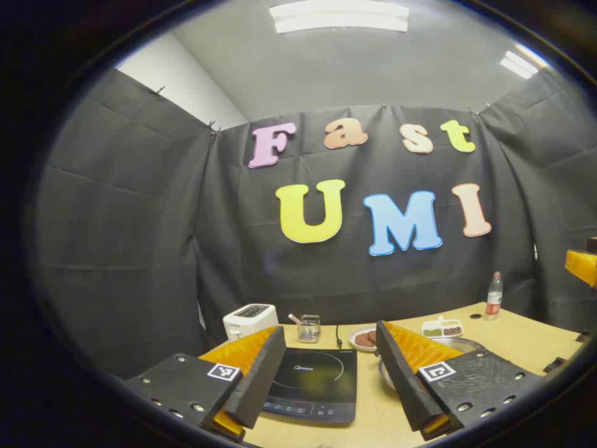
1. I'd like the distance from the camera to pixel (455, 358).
~0.054 meters
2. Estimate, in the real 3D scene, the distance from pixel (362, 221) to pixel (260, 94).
~2.159 meters
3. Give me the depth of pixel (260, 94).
~1.886 meters
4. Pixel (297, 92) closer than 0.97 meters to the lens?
No
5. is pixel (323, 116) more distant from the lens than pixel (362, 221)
Yes
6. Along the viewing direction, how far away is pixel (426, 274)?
~0.761 meters
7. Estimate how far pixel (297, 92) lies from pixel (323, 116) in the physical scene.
~1.238 meters
